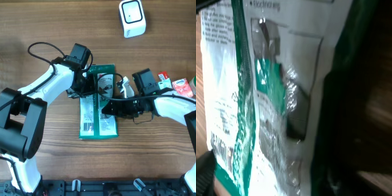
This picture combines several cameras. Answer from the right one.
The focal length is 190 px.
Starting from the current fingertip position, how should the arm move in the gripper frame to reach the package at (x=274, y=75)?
right 0.004 m; up 0.043 m; forward 0.008 m
